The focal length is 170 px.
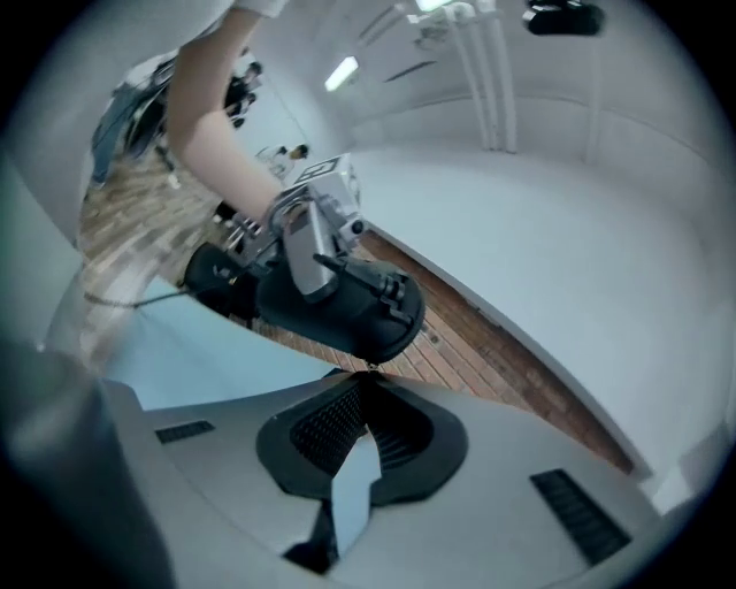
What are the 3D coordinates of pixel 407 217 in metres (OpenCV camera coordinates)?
(0.230, -0.422, 0.959)

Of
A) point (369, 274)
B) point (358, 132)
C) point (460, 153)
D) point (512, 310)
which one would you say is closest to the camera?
point (369, 274)

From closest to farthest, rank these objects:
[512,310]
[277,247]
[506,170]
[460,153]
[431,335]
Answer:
[277,247] < [512,310] < [431,335] < [506,170] < [460,153]

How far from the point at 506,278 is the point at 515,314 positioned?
14.7 centimetres

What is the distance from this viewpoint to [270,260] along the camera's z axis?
0.500 ft

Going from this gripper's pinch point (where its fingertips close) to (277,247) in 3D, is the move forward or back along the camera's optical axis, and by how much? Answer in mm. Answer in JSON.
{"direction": "forward", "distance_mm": 46}

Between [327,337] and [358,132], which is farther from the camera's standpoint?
[358,132]

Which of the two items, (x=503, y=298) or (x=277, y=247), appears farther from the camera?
(x=503, y=298)

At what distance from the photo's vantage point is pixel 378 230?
98.2 cm

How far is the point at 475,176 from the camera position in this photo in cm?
92.9

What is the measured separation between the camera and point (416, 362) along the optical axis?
27.26 inches

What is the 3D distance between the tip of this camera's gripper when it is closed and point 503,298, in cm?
64.6

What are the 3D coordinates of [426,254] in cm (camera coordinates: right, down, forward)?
(26.3, -16.2, 76.2)

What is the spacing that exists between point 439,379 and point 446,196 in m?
0.998

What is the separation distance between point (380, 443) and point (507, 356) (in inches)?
28.80

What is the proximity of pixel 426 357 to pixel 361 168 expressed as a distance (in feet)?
7.031

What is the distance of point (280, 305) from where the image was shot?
0.388ft

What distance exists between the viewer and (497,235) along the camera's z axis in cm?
66.2

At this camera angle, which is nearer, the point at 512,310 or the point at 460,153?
the point at 512,310

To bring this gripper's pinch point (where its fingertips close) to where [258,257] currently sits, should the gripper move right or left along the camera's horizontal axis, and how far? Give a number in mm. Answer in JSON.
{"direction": "left", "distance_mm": 97}

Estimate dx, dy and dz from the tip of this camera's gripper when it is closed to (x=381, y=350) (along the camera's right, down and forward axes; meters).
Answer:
(0.015, -0.017, -0.004)

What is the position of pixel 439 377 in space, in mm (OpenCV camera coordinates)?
(286, 349, 624)

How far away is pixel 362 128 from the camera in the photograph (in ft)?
8.154

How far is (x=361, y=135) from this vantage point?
2.650 m

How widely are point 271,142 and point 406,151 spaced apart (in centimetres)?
252.5

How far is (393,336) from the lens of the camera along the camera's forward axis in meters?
0.101

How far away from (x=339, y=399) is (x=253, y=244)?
0.550ft
